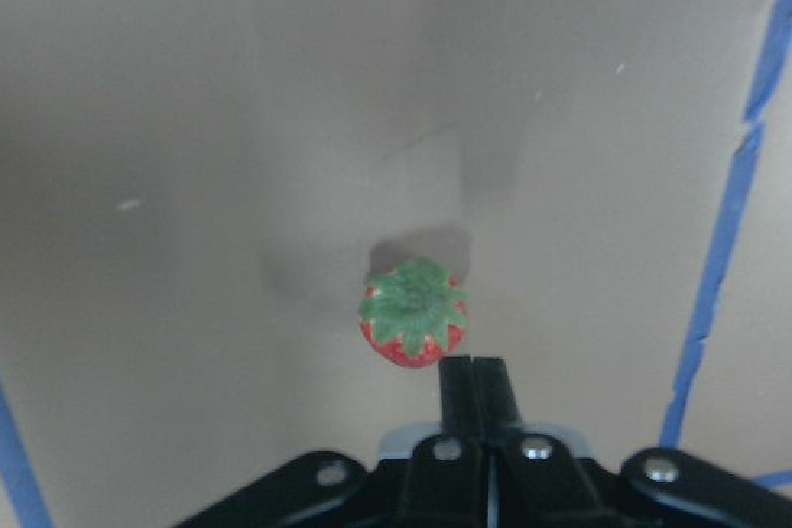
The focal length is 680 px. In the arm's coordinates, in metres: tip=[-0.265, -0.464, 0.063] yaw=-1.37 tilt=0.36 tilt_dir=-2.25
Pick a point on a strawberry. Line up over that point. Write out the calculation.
Strawberry: pixel (414, 316)
Going straight down, the gripper lands at: (425, 285)
Error right in the picture: about -0.005 m
Error up in the picture: about -0.007 m
Picture right, in the arm's axes = (cos(yaw), sin(yaw)) = (cos(-1.37), sin(-1.37)) = (0.199, -0.980)
Picture up, in the arm's axes = (-sin(yaw), cos(yaw)) = (0.980, 0.199)
Move = error right * picture right + error up * picture up = -0.005 * (0.199, -0.980) + (-0.007) * (0.980, 0.199) = (-0.008, 0.004) m
Goal = tip + move = (-0.265, -0.464) + (-0.008, 0.004) = (-0.273, -0.460) m
Distance to move = sqrt((-0.008)^2 + 0.004^2) = 0.009 m
Lined up before moving (within 0.02 m)? 0.009 < 0.02, so yes
